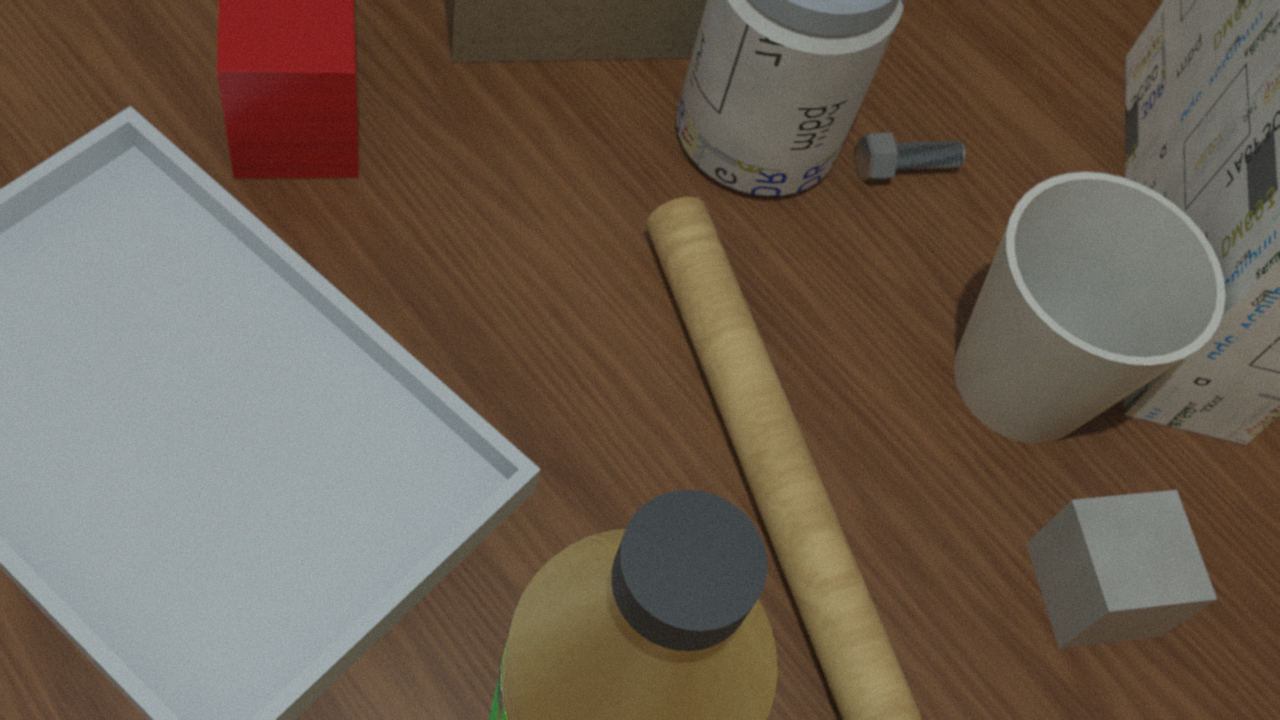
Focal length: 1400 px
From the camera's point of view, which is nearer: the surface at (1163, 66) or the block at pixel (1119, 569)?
block at pixel (1119, 569)
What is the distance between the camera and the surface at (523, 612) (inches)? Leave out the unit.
13.0
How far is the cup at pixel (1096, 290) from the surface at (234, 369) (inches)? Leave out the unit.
13.0
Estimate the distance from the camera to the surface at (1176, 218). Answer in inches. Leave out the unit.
20.1
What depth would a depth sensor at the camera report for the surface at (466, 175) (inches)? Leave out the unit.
22.6
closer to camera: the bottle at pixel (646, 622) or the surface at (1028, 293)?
bottle at pixel (646, 622)
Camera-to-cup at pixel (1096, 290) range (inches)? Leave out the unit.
21.7
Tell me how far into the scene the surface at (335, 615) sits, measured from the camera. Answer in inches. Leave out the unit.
18.6
